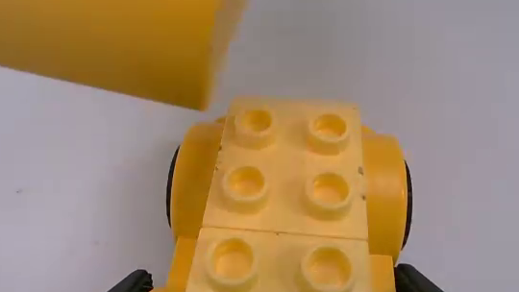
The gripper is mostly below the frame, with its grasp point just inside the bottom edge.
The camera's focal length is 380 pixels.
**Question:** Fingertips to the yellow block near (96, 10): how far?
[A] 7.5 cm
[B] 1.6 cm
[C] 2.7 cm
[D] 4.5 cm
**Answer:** A

